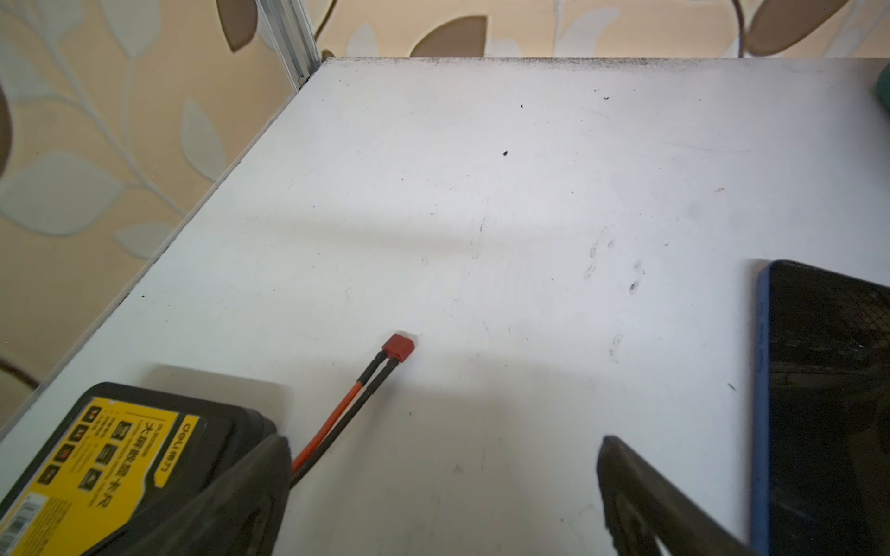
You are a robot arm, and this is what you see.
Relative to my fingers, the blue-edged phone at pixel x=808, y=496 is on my right.
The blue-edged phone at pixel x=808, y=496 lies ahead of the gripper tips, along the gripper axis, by 0.6 centimetres.
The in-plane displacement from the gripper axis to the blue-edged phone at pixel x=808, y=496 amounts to 13.6 centimetres to the right and 3.3 centimetres down.
